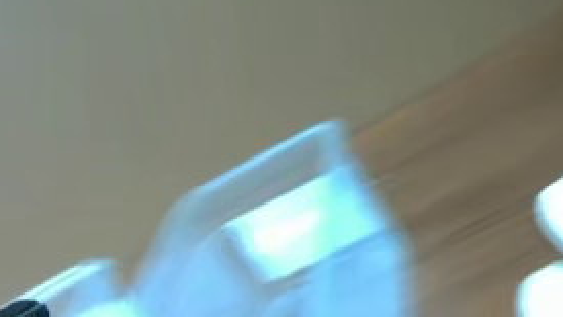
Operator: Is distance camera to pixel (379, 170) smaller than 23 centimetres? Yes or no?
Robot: No.
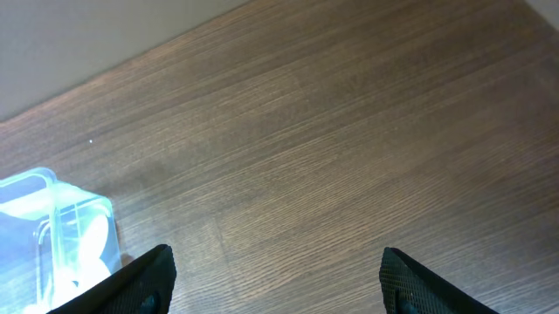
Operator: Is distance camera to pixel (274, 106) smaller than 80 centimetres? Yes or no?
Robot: Yes.
